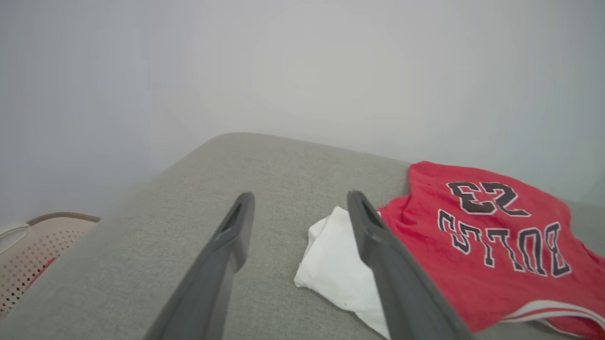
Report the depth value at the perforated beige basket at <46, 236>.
20.7 inches
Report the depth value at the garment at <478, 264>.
10.0 inches
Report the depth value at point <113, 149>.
25.4 inches
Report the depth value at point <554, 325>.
8.4 inches
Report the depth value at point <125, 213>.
11.9 inches
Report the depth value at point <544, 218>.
11.2 inches
